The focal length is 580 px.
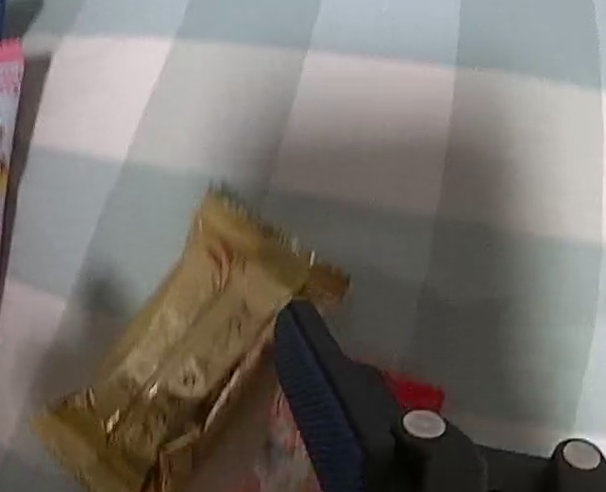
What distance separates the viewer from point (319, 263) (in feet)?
0.53

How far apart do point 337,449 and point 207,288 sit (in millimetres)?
85

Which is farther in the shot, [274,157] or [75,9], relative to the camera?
[75,9]

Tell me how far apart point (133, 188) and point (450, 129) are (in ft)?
0.35

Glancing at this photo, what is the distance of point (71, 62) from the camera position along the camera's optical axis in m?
0.21

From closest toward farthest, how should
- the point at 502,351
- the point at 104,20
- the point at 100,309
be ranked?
the point at 502,351 < the point at 100,309 < the point at 104,20

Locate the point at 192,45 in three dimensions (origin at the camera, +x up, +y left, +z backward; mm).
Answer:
(75, 40, -205)

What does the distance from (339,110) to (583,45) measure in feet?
0.31

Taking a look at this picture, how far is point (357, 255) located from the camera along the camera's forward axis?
0.553ft

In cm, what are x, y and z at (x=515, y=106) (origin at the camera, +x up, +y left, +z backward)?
(4.1, -7.1, -17.6)

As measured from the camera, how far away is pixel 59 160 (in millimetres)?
196

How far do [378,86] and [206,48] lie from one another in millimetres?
67

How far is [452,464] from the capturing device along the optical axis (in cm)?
7.7

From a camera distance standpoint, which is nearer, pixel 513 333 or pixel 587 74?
pixel 513 333

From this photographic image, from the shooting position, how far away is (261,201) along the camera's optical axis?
17.9 cm

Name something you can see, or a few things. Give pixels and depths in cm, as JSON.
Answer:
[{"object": "gold wrapper", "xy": [193, 350], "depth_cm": 15.5}]

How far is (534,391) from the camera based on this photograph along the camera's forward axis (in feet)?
0.48

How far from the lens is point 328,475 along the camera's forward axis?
0.291 feet
